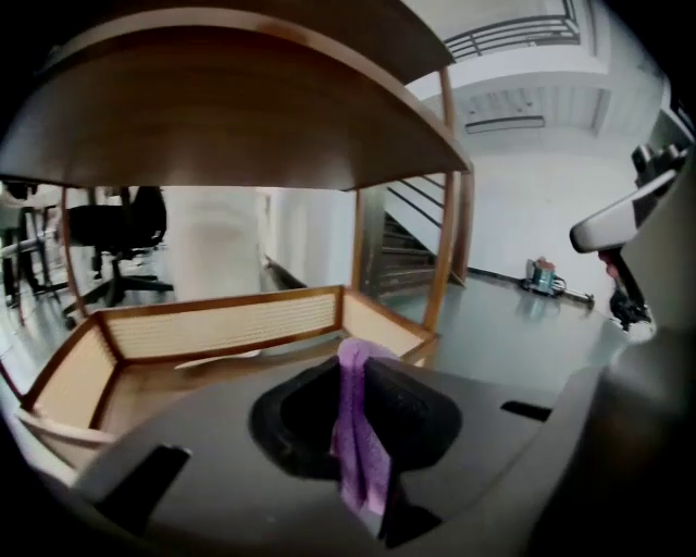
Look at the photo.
Operator: Need to know if the point at (271, 282) is further from the camera than the point at (263, 339).
A: No B: Yes
Robot: B
Operator: How far away does the point at (434, 211) sit from the point where this was shot?
A: 377 cm B: 114 cm C: 253 cm D: 170 cm
Robot: C
Operator: Camera-to-point at (271, 201) range?
A: 54 cm B: 85 cm C: 34 cm D: 135 cm
Robot: D
